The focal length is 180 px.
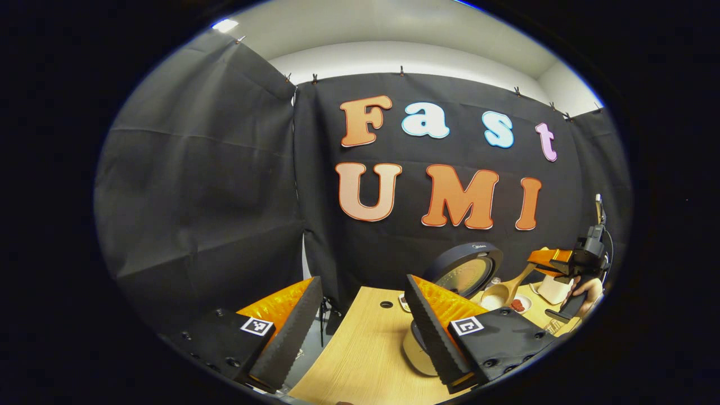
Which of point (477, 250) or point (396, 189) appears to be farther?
point (396, 189)

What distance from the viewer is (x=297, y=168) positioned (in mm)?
930

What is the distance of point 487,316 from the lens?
0.192 feet

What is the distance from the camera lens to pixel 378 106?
80.4 cm

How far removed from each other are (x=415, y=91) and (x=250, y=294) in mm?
1311

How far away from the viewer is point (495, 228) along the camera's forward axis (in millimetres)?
687

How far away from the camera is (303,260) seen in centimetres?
97.3

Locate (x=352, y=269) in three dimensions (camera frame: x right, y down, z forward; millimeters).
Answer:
(-39, 427, 985)

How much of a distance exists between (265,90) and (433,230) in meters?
1.131

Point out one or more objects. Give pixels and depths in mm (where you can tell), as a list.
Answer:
- rice cooker (464, 270): 344 mm
- counter (365, 349)

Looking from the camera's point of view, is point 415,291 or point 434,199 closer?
point 415,291

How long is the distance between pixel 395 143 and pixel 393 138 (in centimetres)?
3.4

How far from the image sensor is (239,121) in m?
0.518

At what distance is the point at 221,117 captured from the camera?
0.422 metres

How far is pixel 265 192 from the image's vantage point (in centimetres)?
69.8

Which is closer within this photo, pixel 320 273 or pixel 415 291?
pixel 415 291

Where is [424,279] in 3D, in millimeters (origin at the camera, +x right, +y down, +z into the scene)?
(138, 179, 332)

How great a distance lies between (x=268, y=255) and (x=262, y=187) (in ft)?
1.080
